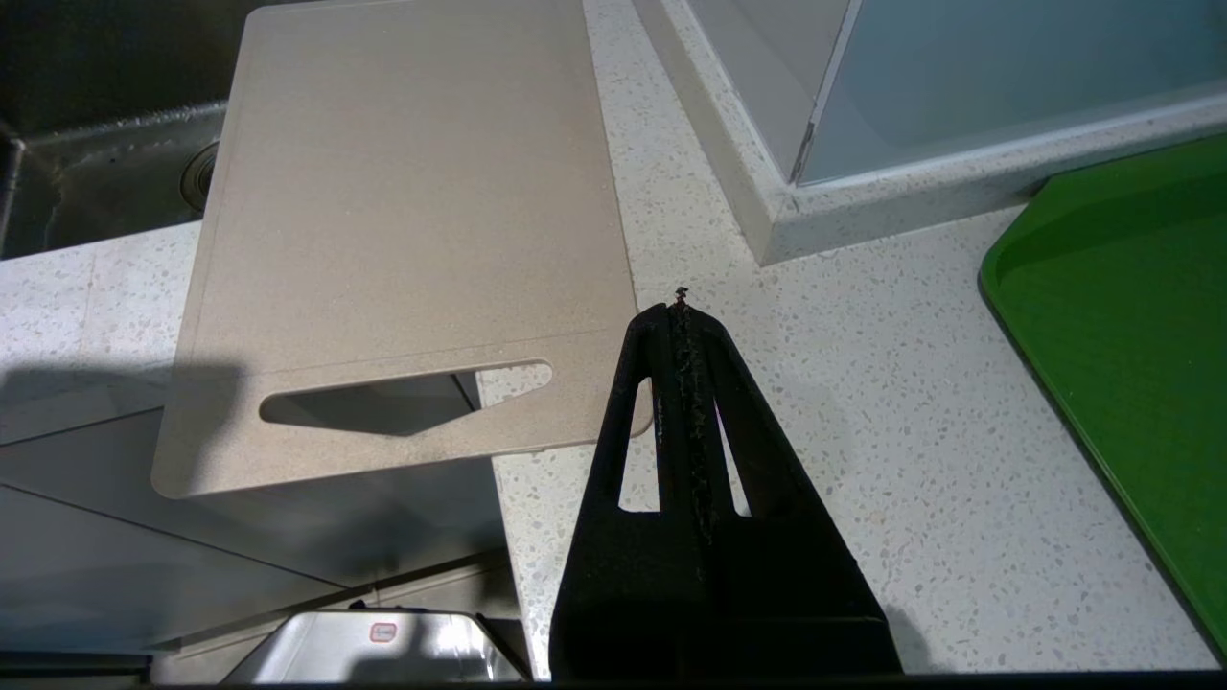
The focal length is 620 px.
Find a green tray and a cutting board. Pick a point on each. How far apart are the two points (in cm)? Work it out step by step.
Green tray: pixel (1105, 264), depth ≈ 35.1 cm
Cutting board: pixel (410, 255), depth ≈ 35.7 cm
Offset across the image ≈ 39.8 cm
Depth offset = 35.7 - 35.1 = 0.6 cm
Distance = √(offset across the image² + depth offset²) = √(39.8² + 0.6²) = 39.8 cm
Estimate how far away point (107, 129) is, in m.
0.693
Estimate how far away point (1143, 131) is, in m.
0.344
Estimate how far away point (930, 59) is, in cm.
26.6
